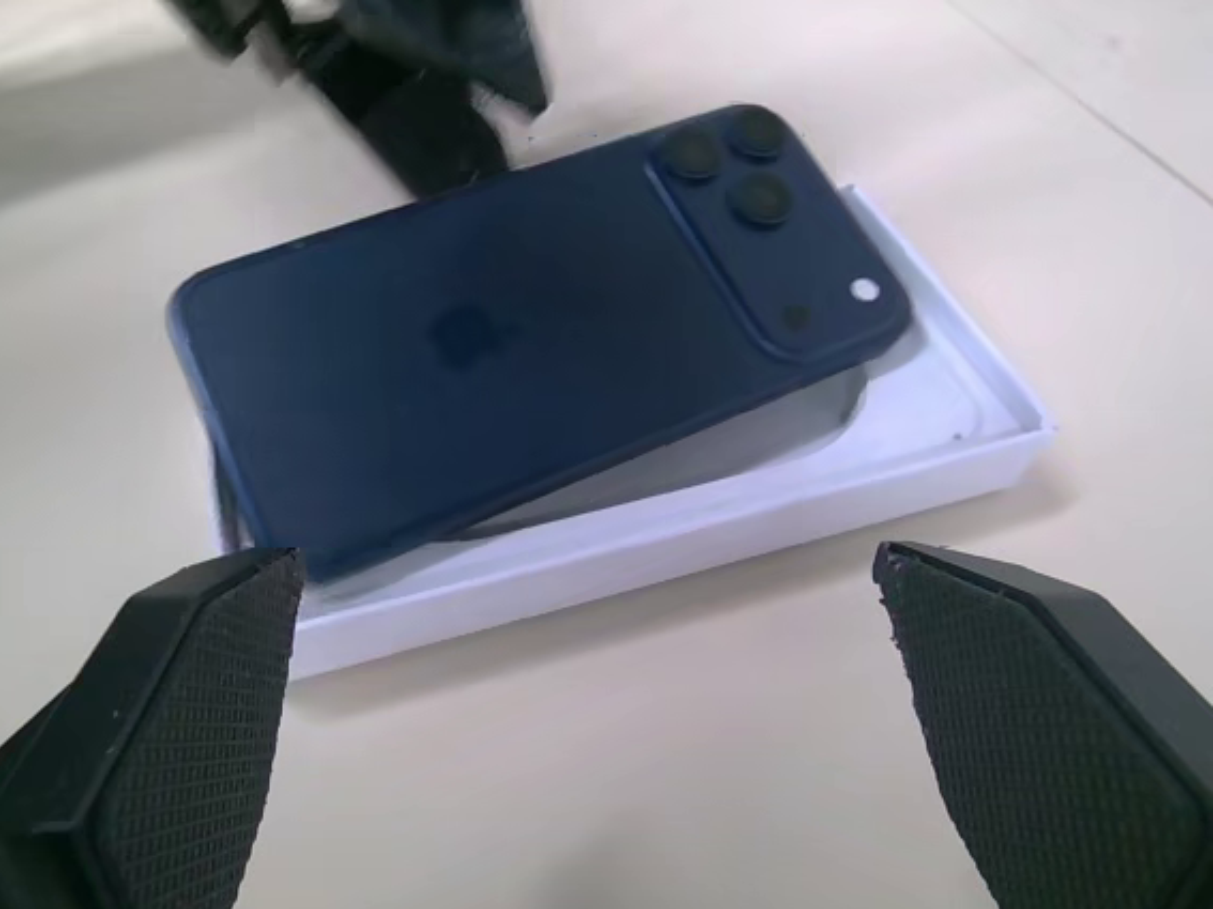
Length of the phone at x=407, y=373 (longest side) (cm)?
15.9 cm
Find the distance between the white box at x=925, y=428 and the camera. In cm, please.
19.3 cm
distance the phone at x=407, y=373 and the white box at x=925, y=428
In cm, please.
11.9 cm
